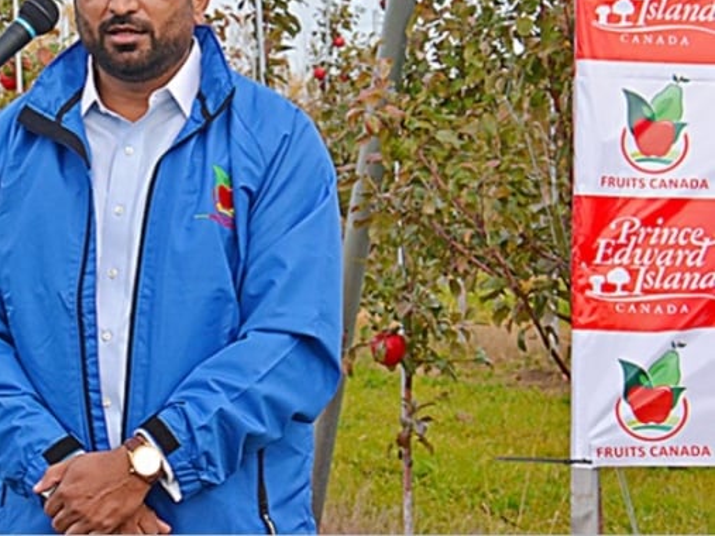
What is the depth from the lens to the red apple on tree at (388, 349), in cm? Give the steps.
Edge pixels: (390, 330), (390, 369)
Physical size across the view ≈ 11.8 cm
Size in pixels = 369 − 330 = 39 px
Focal length ≈ 1490 px
Distance = focal length × physical size ÷ size in pixels = 1490 × 11.8 ÷ 39 = 450.8 cm
